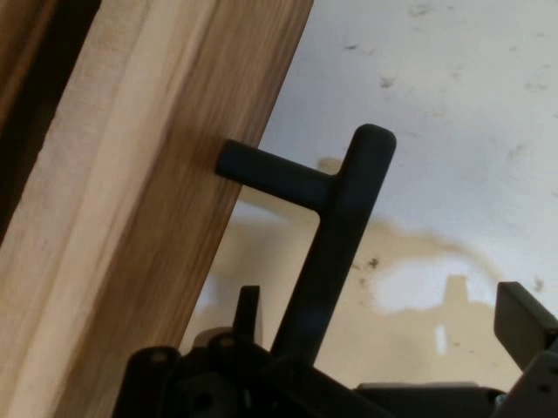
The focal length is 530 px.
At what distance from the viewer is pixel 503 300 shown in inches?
6.61

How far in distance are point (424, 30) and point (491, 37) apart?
0.030 metres

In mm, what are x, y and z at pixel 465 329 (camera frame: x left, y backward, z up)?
(-81, -231, -53)

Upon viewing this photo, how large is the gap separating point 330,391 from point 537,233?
0.549ft

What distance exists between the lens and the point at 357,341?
23.7cm

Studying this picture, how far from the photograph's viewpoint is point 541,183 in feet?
0.765

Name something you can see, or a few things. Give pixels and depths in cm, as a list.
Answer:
- black drawer handle (336, 236): 17.2 cm

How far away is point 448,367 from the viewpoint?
0.756 feet

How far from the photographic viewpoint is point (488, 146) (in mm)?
238

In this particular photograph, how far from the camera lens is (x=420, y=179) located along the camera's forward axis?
241mm

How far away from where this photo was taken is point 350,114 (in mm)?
248

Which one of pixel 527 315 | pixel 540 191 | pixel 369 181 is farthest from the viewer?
pixel 540 191

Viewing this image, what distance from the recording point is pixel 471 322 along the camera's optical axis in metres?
0.231

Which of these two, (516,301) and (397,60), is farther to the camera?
(397,60)

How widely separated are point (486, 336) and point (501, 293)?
70 millimetres

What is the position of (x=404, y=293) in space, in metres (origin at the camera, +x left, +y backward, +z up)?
(-0.056, -0.236, -0.038)

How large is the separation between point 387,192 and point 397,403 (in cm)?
14.6

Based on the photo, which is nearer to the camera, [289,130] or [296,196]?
[296,196]
